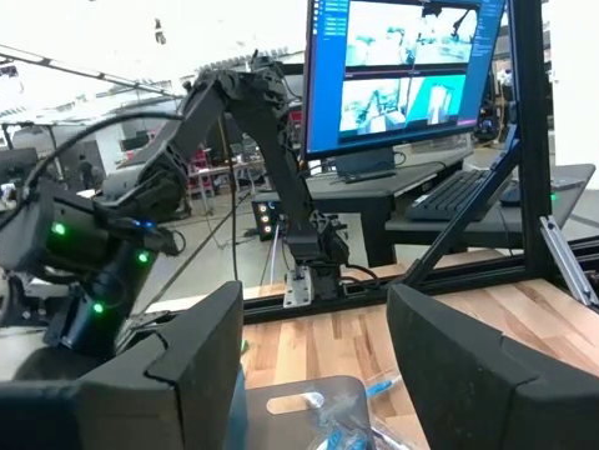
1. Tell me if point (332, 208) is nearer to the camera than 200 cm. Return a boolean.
true
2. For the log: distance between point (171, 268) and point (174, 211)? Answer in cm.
Around 382.8 cm.
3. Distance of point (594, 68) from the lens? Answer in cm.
Its depth is about 364.7 cm.
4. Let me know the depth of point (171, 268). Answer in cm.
I'd say 402.7 cm.
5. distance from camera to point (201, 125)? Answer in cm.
Its depth is about 46.6 cm.
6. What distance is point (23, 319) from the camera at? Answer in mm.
The depth is 343 mm.
